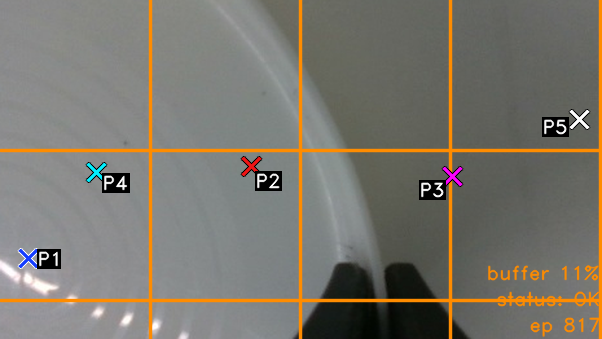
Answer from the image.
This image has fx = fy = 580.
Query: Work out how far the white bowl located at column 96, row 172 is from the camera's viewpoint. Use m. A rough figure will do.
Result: 0.13 metres
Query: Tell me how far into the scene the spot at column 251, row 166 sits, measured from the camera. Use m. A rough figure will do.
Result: 0.12 metres
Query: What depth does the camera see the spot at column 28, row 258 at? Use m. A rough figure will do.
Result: 0.14 metres
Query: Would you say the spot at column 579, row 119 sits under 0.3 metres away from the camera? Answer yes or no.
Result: Yes
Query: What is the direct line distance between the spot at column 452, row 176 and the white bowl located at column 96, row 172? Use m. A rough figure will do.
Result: 0.08 metres
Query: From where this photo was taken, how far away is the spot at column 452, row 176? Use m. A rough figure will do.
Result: 0.12 metres
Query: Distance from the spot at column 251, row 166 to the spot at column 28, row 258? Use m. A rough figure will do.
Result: 0.06 metres
